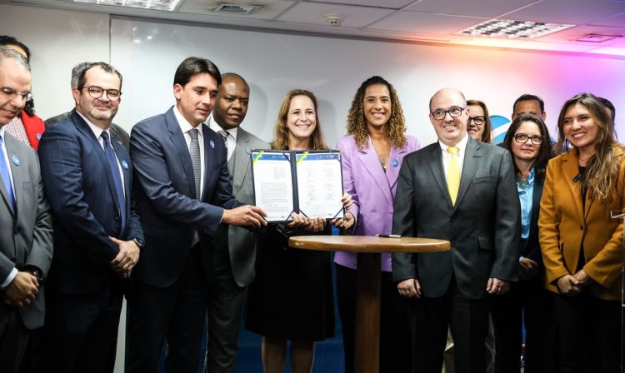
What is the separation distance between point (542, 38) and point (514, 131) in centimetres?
222

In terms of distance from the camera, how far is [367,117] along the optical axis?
448cm

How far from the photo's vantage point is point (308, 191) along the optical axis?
376 cm

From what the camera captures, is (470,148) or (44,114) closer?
(470,148)

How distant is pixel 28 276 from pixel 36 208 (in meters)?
0.34

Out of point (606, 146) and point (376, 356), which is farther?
point (606, 146)

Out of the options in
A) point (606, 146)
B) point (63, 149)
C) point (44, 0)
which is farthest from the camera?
point (44, 0)

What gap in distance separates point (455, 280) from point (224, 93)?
2.02m

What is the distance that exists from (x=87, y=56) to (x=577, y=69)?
483cm

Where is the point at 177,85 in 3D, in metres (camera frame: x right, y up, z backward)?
(-0.75, 0.56, -3.68)

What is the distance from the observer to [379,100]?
14.5ft

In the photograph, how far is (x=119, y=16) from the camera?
537cm

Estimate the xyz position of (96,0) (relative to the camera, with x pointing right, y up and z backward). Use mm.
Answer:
(-1604, 1381, -4918)

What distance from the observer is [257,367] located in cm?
536

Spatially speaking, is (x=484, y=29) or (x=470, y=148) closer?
(x=470, y=148)

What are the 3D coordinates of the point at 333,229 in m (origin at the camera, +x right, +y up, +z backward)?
(0.18, -0.36, -5.61)

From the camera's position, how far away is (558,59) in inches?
269

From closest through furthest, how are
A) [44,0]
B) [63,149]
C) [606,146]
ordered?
[63,149]
[606,146]
[44,0]

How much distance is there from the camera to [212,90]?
145 inches

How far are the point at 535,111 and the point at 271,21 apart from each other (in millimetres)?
2313

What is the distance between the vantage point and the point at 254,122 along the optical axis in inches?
229

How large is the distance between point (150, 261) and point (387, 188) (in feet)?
5.16

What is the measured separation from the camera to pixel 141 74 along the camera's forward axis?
545 cm
